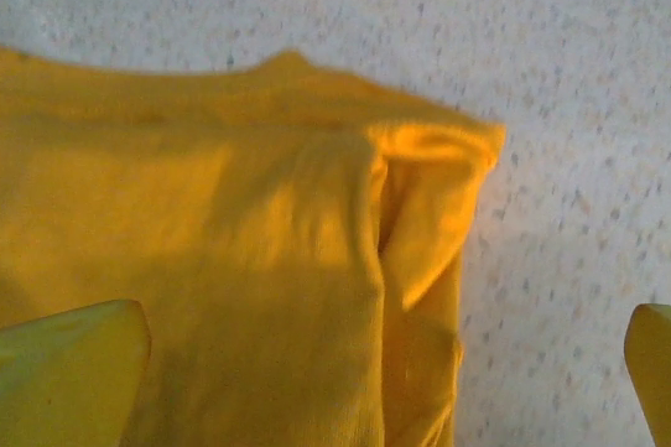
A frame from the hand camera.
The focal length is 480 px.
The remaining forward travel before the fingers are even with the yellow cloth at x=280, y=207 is four centimetres.
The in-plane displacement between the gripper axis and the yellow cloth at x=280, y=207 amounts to three centimetres left and zero centimetres up.
